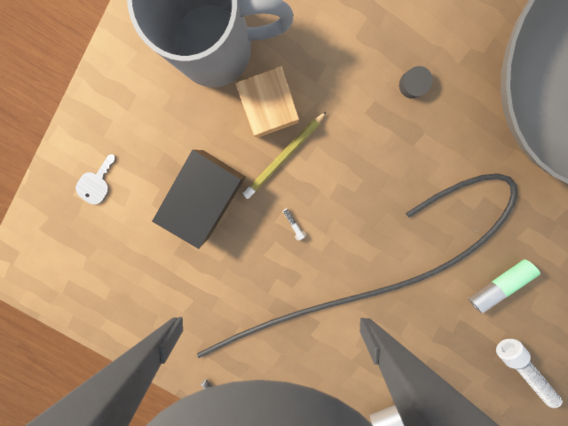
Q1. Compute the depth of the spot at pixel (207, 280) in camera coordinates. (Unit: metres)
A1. 0.321 metres.

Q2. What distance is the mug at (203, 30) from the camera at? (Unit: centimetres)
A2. 27.5 centimetres.

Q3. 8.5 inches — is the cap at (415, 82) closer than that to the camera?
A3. No.

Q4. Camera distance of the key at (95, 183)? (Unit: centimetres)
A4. 30.0 centimetres.

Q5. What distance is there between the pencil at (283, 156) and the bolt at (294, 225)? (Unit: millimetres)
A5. 66 millimetres.

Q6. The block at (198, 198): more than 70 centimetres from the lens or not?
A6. No.

